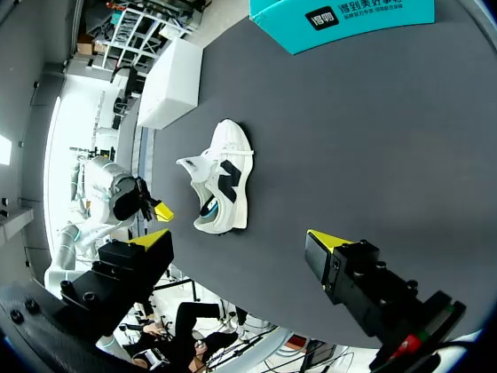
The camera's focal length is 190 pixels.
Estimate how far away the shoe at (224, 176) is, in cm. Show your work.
Real size ≈ 15.0 cm
Edge pixels: (191, 186), (251, 169)
Apparent size = √((251 − 191)² + (186 − 169)²) = 62 px
Depth = focal length × real size / apparent size = 190 × 15.0 / 62 = 46.0 cm
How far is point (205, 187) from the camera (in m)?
0.429
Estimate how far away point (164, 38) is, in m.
3.449
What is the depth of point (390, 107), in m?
0.240
